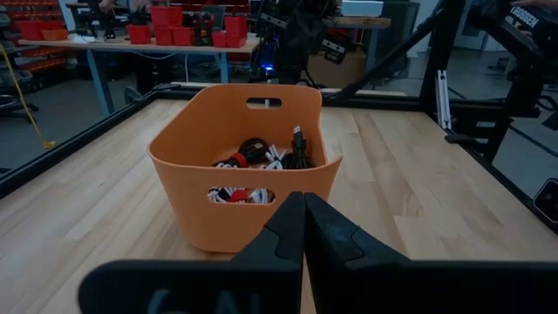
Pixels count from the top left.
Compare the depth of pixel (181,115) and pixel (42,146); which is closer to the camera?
pixel (181,115)
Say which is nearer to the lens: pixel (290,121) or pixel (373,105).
pixel (290,121)
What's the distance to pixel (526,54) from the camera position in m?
0.662
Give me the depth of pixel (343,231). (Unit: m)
0.074
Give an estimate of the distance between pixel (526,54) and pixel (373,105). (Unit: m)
0.360
